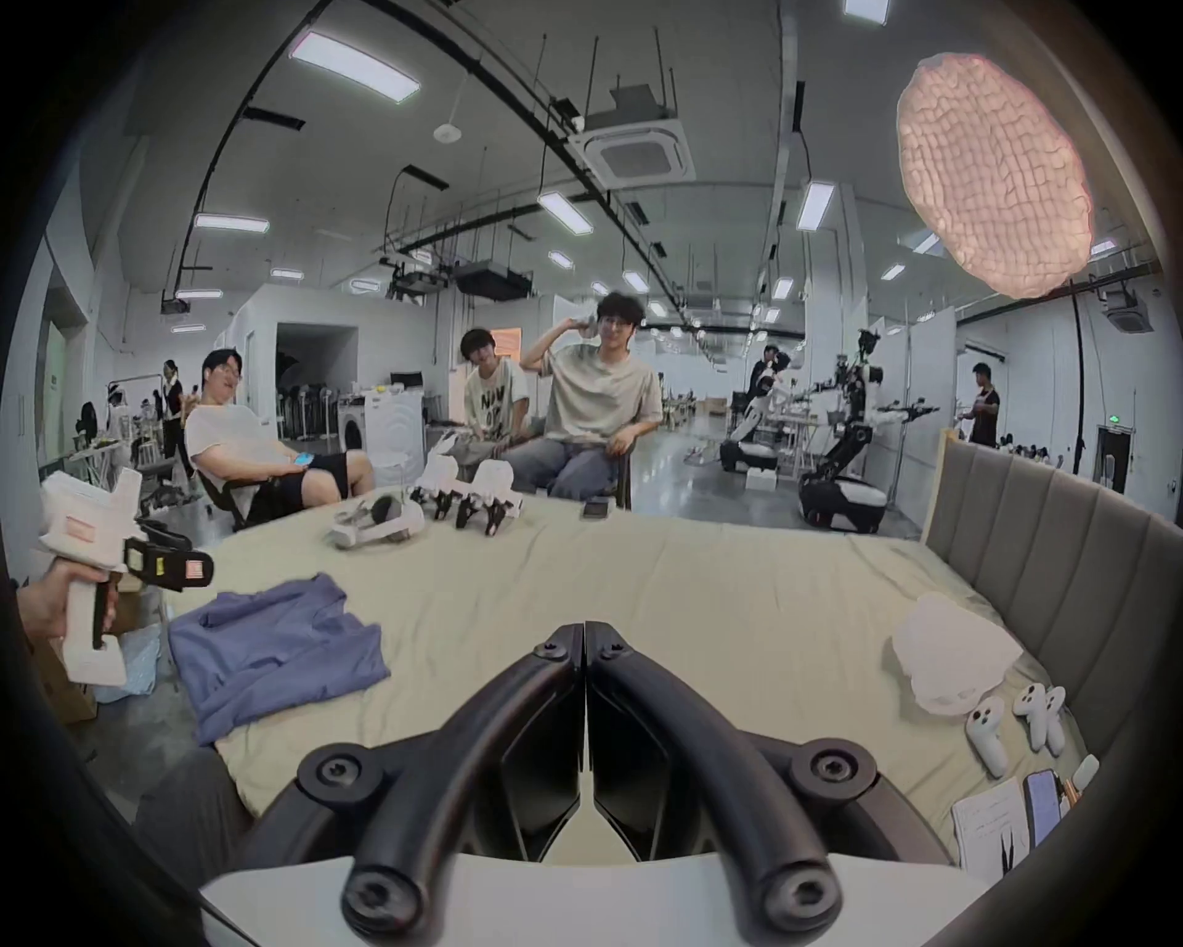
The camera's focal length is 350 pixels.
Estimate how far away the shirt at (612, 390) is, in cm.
166.7
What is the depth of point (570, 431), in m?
1.645
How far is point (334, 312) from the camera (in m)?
5.287
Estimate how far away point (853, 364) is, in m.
2.071
